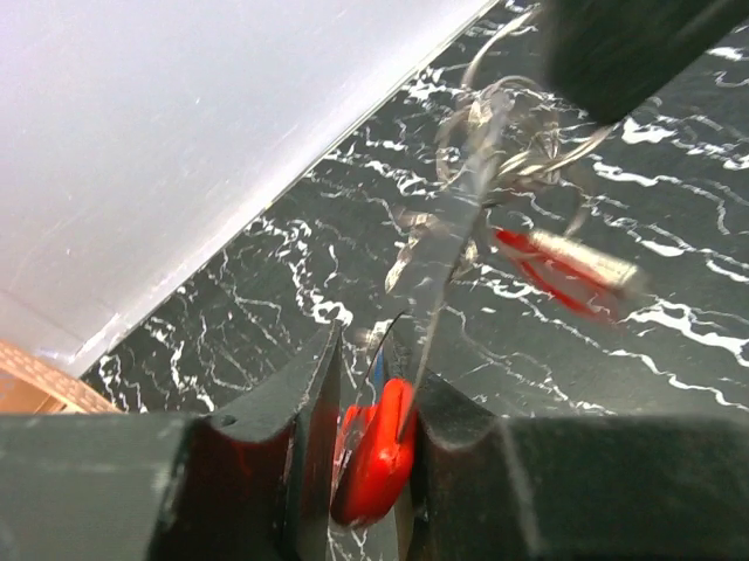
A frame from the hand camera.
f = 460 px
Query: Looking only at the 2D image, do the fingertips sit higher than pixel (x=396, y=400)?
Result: yes
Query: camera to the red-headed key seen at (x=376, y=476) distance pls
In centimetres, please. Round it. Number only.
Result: 8
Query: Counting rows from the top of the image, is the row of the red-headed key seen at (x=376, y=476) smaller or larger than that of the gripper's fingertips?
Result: larger
